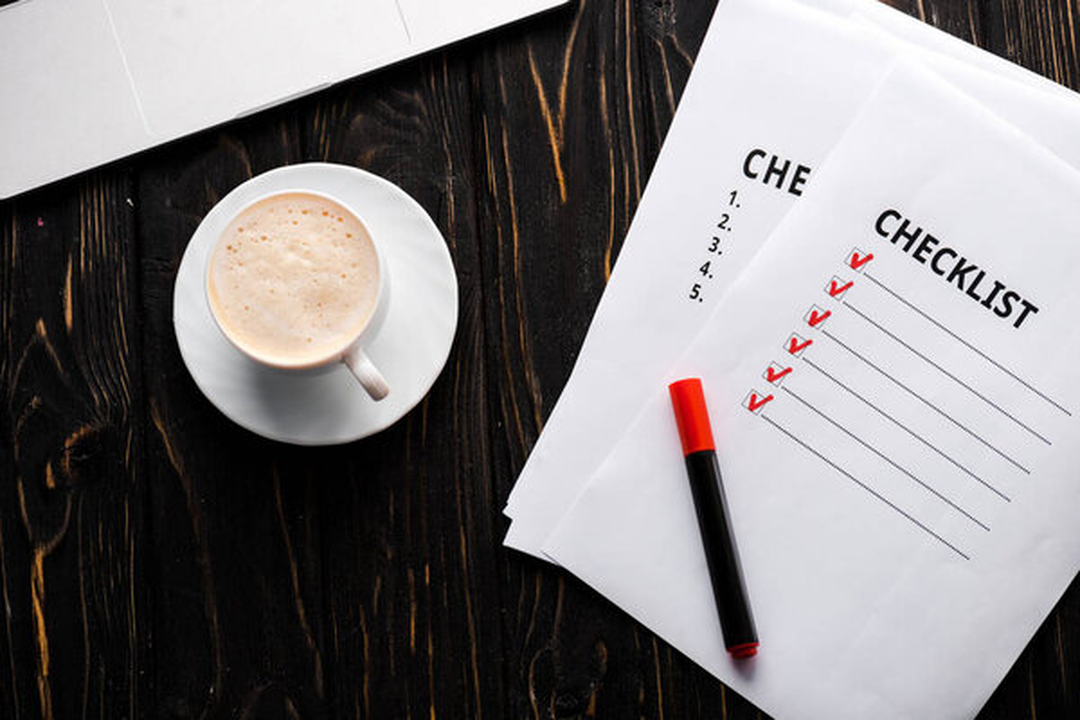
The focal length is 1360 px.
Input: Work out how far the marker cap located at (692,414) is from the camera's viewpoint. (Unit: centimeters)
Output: 67.6 cm
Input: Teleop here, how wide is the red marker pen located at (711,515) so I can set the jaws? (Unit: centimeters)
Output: 1.4 cm
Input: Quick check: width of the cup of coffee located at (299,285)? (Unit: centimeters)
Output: 8.4 cm
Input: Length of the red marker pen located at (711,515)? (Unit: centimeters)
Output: 13.9 cm
